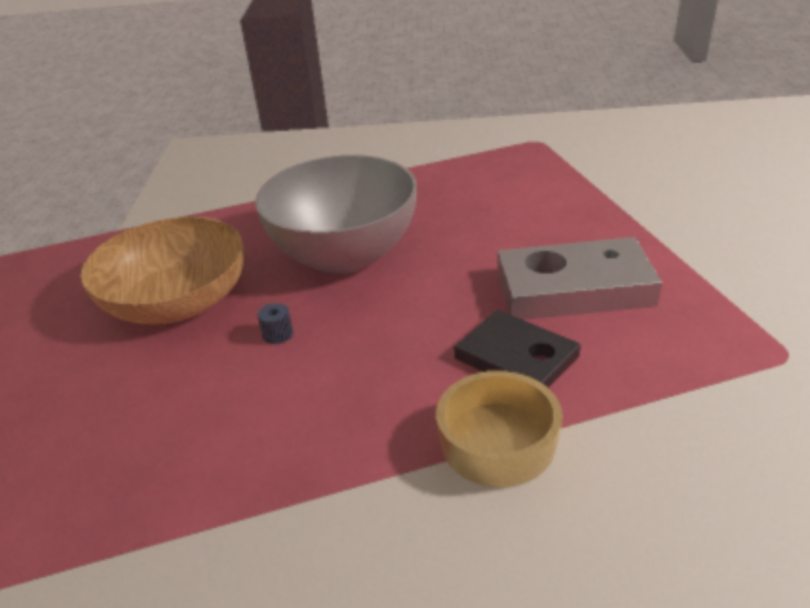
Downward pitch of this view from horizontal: 36 deg
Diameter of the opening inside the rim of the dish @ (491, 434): 59 millimetres
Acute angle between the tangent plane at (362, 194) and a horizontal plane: 59 deg
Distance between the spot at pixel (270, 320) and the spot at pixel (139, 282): 144 millimetres
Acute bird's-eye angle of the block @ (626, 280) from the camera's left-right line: 4 deg
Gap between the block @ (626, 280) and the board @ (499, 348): 6 millimetres
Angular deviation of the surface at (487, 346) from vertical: 89 deg
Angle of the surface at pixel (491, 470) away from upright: 4 deg
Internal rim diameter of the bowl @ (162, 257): 114 millimetres
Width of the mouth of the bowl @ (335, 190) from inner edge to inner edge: 115 millimetres
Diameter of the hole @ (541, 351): 17 millimetres
